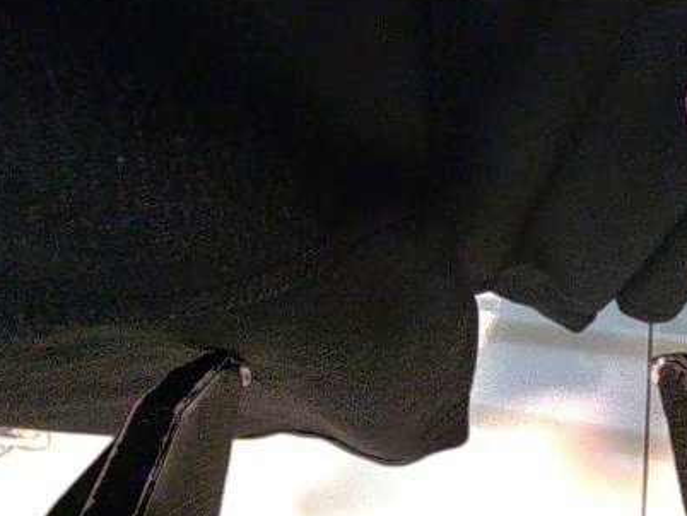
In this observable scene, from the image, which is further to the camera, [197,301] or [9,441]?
[9,441]

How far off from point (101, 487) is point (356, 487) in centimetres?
66.2

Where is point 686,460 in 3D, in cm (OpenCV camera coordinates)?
(5.3, 3.1, 10.2)

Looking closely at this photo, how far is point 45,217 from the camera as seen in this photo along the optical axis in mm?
76

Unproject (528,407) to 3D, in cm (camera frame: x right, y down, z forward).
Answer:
(18.9, 15.2, 69.2)

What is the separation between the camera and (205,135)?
0.081 m

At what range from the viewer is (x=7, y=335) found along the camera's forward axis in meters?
0.082

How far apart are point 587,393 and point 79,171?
0.683 meters

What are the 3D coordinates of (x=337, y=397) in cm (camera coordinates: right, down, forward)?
(-0.1, 3.3, 16.5)

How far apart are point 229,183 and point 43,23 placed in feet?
0.082

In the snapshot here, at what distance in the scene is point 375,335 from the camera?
14.3cm

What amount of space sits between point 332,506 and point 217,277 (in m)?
0.664

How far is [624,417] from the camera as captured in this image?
669mm

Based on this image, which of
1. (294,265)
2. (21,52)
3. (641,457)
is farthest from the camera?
(641,457)

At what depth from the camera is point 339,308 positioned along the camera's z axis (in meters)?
0.120

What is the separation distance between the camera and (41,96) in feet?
0.235

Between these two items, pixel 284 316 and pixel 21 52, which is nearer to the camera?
pixel 21 52

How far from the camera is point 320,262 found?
0.346 feet

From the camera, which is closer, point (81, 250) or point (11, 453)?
point (81, 250)

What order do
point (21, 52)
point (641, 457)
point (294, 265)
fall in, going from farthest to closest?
point (641, 457), point (294, 265), point (21, 52)

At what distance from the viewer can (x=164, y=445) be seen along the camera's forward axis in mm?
83

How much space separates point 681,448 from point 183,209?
3.26 inches
